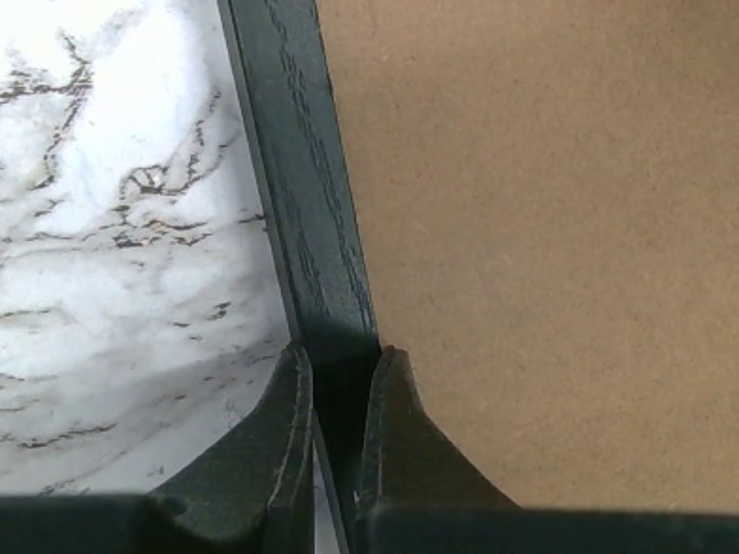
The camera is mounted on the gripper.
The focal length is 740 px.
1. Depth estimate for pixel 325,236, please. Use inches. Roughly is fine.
Around 6 in.
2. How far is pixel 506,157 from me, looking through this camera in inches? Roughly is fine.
Around 6 in.
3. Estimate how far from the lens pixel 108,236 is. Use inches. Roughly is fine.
Around 6 in.
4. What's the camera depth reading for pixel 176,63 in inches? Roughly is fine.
Around 5 in.
